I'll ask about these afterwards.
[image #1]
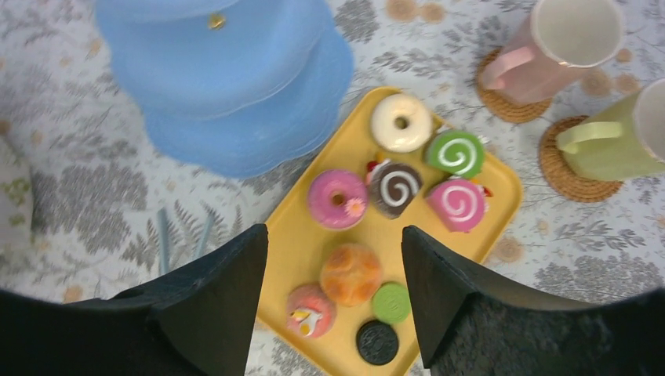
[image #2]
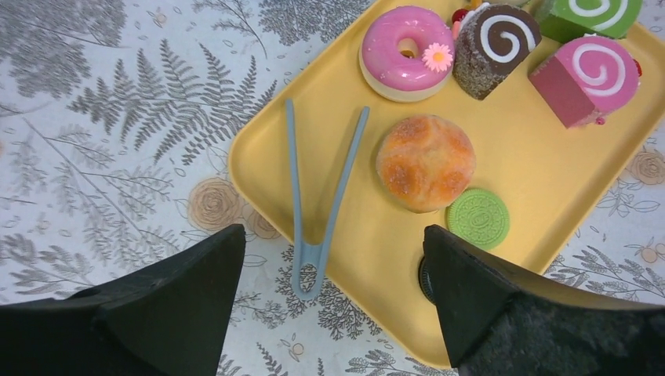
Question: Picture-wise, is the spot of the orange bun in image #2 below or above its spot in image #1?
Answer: above

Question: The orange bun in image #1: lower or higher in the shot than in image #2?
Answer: lower

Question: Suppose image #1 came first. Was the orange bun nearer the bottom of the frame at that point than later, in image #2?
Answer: yes

